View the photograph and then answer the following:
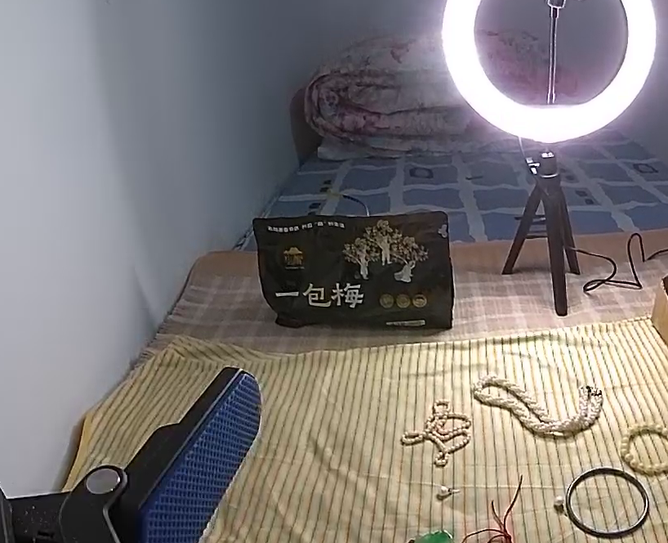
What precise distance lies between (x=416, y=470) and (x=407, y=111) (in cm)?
107.0

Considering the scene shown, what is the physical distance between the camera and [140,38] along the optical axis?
24.12 inches

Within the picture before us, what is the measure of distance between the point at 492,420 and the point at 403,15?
1.568 metres

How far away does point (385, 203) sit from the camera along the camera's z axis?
1043 millimetres

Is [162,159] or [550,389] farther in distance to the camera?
[162,159]

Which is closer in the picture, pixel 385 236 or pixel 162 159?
pixel 385 236

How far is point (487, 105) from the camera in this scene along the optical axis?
0.534m

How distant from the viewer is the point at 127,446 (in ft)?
1.564

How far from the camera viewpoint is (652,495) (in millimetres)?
328

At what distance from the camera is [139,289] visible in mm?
653

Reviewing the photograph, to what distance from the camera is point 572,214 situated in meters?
0.888

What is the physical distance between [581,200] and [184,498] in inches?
40.34

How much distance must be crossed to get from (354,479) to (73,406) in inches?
12.49

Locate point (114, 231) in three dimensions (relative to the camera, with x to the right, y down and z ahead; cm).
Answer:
(-28.3, -4.4, 59.8)

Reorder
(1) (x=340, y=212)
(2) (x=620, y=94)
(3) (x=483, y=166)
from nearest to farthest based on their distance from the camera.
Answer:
(2) (x=620, y=94) → (1) (x=340, y=212) → (3) (x=483, y=166)

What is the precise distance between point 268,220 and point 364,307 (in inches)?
6.13

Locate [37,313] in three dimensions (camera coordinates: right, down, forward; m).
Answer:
(-0.309, 0.047, 0.452)

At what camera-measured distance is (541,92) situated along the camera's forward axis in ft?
1.747

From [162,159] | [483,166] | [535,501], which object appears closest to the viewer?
[535,501]

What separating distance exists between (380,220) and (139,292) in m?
0.342

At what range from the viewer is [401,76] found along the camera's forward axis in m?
1.261

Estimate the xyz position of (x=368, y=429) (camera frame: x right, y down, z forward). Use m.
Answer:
(0.028, 0.153, 0.473)
